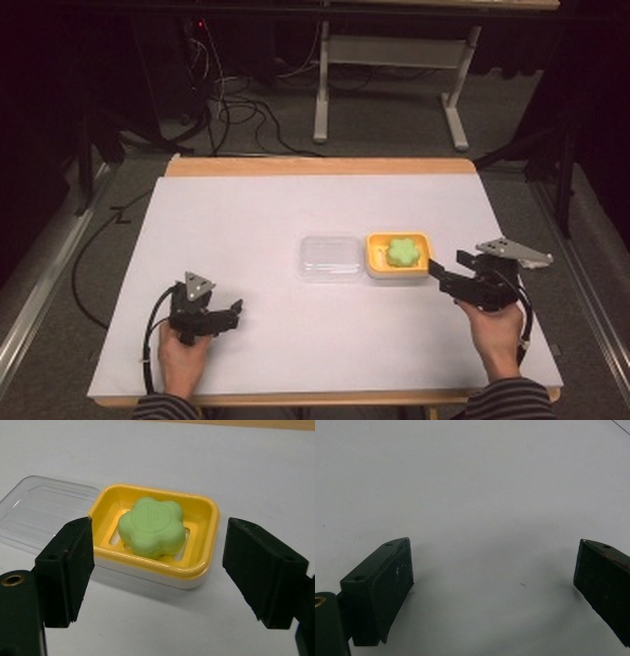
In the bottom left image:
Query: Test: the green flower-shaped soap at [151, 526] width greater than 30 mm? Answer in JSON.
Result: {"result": true}
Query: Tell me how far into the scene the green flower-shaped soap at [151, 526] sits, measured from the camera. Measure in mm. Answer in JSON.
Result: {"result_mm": 211}
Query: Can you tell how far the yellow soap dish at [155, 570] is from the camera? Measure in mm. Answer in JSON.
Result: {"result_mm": 201}
